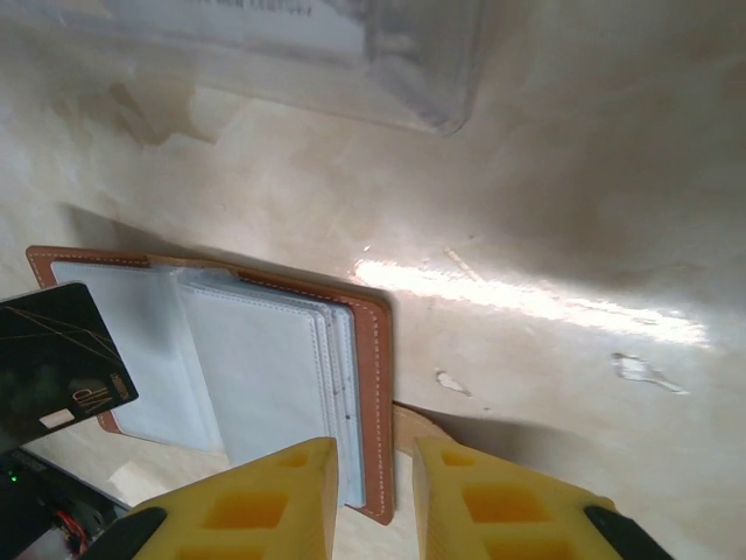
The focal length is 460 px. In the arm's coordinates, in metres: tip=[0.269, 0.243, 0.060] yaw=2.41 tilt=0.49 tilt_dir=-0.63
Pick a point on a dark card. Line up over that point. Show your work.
Dark card: pixel (63, 373)
Going straight down, the gripper lands at: (458, 331)
Offset right in the image ≈ -0.118 m
Offset up in the image ≈ -0.023 m
Image right, in the arm's axes = (cos(yaw), sin(yaw)) = (cos(2.41), sin(2.41)) = (-0.744, 0.668)
Image up, in the arm's axes = (-sin(yaw), cos(yaw)) = (-0.668, -0.744)
Move = offset right × image right + offset up × image up = -0.118 × (-0.744, 0.668) + (-0.023) × (-0.668, -0.744) = (0.103, -0.062) m
Goal = tip + move = (0.269, 0.243) + (0.103, -0.062) = (0.372, 0.181) m
Length of the move = √(0.103² + (-0.062)²) = 0.120 m
Already lined up (within 0.02 m)? 0.120 ≥ 0.02, so no
